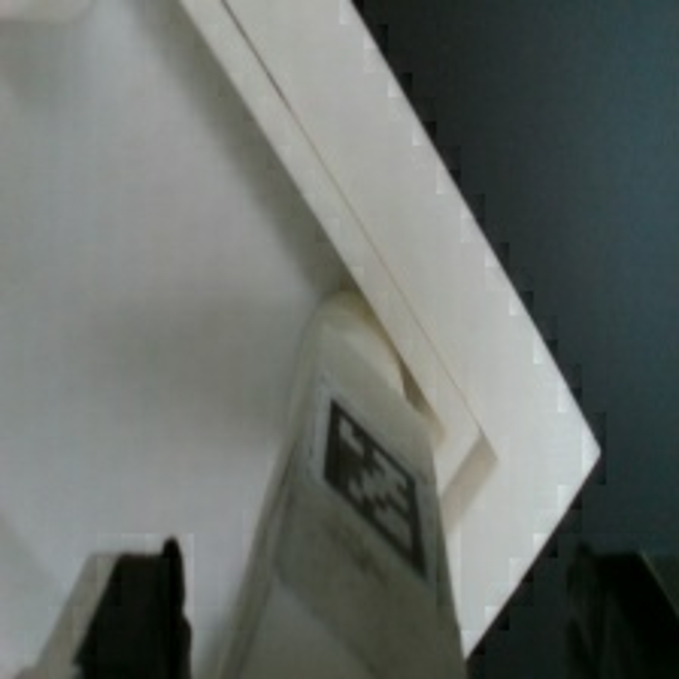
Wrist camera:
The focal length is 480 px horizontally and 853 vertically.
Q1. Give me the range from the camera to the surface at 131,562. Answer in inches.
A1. The surface at 131,562 sits about 3 in away.

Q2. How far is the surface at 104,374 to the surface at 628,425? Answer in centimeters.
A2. Around 17 cm, point to point.

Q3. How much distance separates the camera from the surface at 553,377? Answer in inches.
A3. Roughly 5 in.

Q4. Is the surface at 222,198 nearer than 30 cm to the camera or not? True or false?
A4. true

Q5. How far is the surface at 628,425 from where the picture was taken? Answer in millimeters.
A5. Around 156 mm.

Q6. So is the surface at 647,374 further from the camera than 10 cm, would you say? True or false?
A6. true

